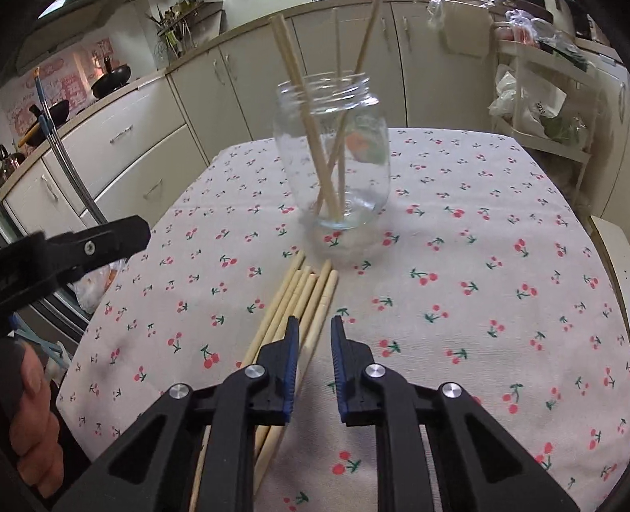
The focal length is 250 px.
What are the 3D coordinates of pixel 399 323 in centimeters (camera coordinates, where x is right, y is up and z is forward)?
(5.0, -4.0, 13.6)

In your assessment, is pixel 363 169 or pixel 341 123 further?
pixel 363 169

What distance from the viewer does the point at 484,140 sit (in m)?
0.263

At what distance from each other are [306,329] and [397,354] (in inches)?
2.22

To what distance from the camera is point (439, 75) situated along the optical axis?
617 mm

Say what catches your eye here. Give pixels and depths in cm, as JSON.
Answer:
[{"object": "jar", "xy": [334, 156], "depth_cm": 15.5}, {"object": "table", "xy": [494, 244], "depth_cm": 15.5}]

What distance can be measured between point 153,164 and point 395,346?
131.5 centimetres

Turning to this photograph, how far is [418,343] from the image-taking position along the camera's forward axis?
0.409 feet

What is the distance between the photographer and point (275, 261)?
19.5 cm

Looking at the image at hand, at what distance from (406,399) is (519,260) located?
0.156 metres

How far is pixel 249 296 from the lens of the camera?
0.573 ft

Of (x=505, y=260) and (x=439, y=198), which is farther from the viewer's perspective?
(x=439, y=198)

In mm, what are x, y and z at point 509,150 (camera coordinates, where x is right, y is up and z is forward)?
(266, 148, 236)

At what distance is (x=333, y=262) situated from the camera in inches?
7.13

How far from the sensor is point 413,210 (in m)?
0.200

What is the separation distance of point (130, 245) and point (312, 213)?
0.456 feet

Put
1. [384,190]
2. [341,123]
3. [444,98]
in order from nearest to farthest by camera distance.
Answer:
1. [341,123]
2. [384,190]
3. [444,98]

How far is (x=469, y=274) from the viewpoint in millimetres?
146
